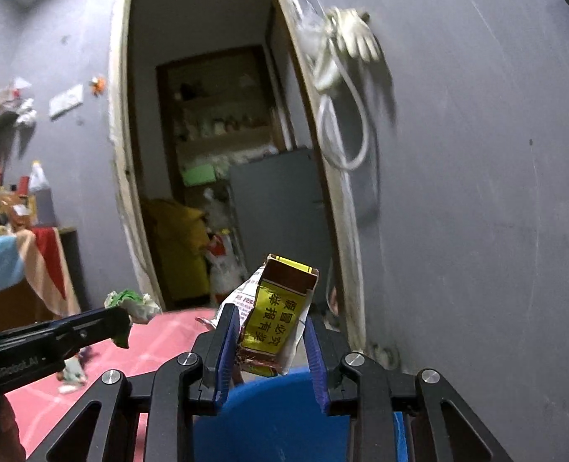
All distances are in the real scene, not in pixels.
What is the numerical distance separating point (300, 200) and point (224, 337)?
1.15 meters

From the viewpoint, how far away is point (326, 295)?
50.01 inches

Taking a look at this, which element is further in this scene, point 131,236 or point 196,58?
point 196,58

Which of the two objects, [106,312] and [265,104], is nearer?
[106,312]

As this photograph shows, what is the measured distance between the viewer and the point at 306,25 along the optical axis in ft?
2.30

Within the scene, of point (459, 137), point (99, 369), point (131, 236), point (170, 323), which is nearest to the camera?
point (99, 369)

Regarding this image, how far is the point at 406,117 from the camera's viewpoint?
0.57 m

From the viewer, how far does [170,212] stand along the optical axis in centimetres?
164.9

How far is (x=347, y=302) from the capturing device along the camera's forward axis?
3.062 feet

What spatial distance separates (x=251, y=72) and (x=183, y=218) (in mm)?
1413

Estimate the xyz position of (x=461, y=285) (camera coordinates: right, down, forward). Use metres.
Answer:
(0.422, 0.121, 0.492)

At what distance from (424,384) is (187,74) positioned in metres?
2.49

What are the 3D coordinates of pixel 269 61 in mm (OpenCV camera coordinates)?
(-101, -1460, 1847)

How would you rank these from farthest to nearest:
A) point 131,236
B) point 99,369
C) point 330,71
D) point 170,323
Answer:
point 131,236 > point 330,71 > point 170,323 > point 99,369

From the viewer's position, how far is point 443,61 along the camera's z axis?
0.37 metres

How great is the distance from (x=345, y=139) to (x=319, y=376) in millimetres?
847

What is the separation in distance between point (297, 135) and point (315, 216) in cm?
83.2

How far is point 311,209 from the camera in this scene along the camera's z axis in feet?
4.03

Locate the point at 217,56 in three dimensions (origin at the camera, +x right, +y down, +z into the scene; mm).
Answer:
(-564, -1570, 1851)

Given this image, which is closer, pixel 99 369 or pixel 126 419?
pixel 126 419

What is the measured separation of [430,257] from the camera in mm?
610

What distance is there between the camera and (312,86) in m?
0.82

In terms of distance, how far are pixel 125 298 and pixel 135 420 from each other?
118 millimetres
